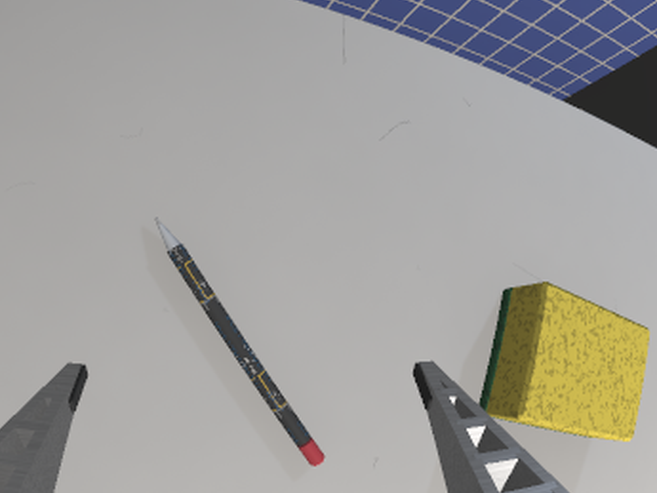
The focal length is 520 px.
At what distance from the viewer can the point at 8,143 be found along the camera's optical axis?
6.96 inches

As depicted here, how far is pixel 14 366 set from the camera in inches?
6.55

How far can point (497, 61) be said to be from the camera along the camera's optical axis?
0.692m

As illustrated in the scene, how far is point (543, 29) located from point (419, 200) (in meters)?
0.501

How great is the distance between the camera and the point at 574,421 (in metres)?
0.229

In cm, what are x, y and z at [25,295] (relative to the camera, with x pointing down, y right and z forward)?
(2.1, -11.4, 17.2)

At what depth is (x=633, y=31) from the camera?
0.570 meters

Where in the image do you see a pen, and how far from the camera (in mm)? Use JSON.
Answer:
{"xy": [240, 347], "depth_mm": 196}

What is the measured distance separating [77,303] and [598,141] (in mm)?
329

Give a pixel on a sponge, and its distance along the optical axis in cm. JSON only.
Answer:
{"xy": [564, 364], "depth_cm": 23.1}

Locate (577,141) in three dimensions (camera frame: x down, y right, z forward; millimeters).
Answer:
(-64, 166, 310)

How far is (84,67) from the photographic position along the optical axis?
19.4 cm

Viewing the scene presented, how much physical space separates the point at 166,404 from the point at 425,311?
4.86 inches

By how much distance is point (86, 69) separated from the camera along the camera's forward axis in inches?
7.65

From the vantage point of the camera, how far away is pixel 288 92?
23.1 cm
